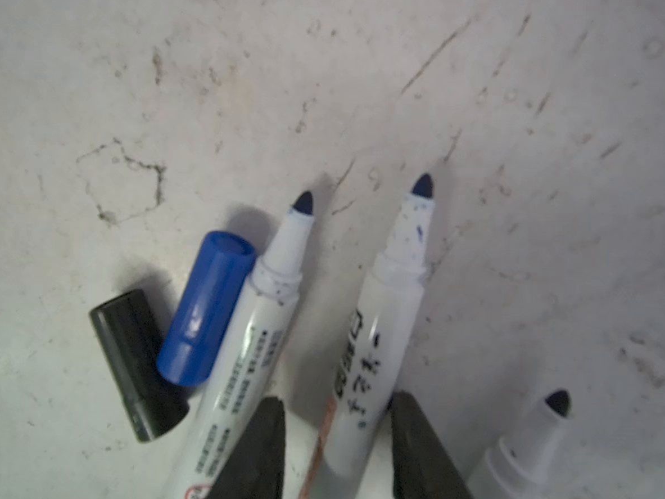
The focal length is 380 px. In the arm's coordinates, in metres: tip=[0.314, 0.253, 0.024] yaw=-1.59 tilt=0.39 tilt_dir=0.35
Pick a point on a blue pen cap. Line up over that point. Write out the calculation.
Blue pen cap: at (225, 256)
Where the gripper would land: (335, 417)
Error right in the image ≈ -0.026 m
Error up in the image ≈ 0.039 m
Image right, in the arm's axes = (cos(yaw), sin(yaw)) = (cos(-1.59), sin(-1.59)) = (-0.019, -1.000)
Image up, in the arm's axes = (-sin(yaw), cos(yaw)) = (1.000, -0.019)
Move = error right × image right + error up × image up = -0.026 × (-0.019, -1.000) + 0.039 × (1.000, -0.019) = (0.039, 0.025) m
New position = tip + move = (0.314, 0.253) + (0.039, 0.025) = (0.353, 0.278) m
Distance to move = √(0.039² + 0.025²) = 0.046 m
Lined up before the move (within 0.02 m)? 0.046 ≥ 0.02, so no
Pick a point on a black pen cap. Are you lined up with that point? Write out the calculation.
Black pen cap: at (127, 331)
Where the gripper would land: (335, 417)
Error right in the image ≈ -0.052 m
Error up in the image ≈ 0.019 m
Image right, in the arm's axes = (cos(yaw), sin(yaw)) = (cos(-1.59), sin(-1.59)) = (-0.019, -1.000)
Image up, in the arm's axes = (-sin(yaw), cos(yaw)) = (1.000, -0.019)
Move = error right × image right + error up × image up = -0.052 × (-0.019, -1.000) + 0.019 × (1.000, -0.019) = (0.020, 0.052) m
New position = tip + move = (0.314, 0.253) + (0.020, 0.052) = (0.334, 0.305) m
Distance to move = √(0.020² + 0.052²) = 0.056 m
Lined up (within 0.02 m)? 0.056 ≥ 0.02, so no
